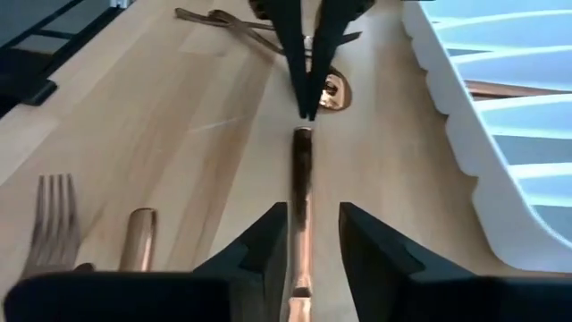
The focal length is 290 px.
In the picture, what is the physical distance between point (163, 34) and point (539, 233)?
0.33 m

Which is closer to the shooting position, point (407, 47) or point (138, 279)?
point (138, 279)

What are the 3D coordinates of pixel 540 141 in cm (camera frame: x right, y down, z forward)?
(17.9, -1.5, 20.4)

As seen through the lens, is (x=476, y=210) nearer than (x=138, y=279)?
No

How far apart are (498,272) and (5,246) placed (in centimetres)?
26.4

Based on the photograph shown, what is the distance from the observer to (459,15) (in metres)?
0.28

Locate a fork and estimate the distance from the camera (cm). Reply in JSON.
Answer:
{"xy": [54, 215], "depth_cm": 16.4}

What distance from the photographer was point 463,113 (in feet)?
0.58

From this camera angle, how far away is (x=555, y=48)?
0.23 metres

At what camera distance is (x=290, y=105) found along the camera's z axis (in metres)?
0.23

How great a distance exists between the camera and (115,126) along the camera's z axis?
0.21m

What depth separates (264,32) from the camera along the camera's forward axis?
29.7cm

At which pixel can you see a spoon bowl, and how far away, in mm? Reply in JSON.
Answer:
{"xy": [332, 89], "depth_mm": 242}

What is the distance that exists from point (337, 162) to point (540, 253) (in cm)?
11.3

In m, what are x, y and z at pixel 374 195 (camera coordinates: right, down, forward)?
(0.054, 0.020, 0.182)

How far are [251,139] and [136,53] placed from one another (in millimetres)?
158

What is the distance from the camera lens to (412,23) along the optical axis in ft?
0.90

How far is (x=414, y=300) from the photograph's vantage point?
0.06 meters
